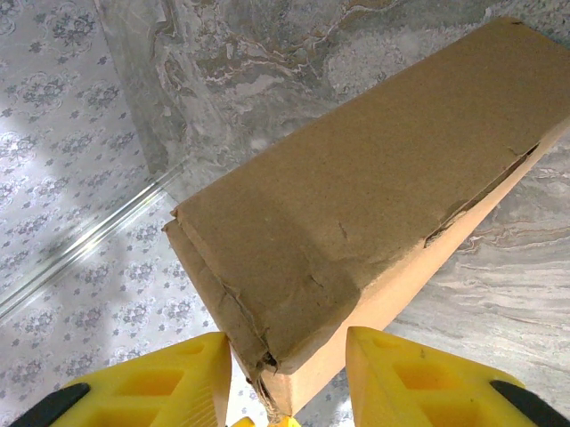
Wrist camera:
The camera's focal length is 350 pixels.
The spot at pixel 151,298 appears at a camera distance of 72.1 centimeters.
The nearer to the camera, of the spot at pixel 443,132 and the spot at pixel 31,304, is the spot at pixel 443,132.
Along the depth axis, the spot at pixel 396,41 lies beyond the spot at pixel 500,382 by 12.2 centimeters.
The range from the camera to the spot at pixel 269,210 is 10.0 centimeters.
The spot at pixel 281,96 has a depth from the camera of 28.0 centimeters.
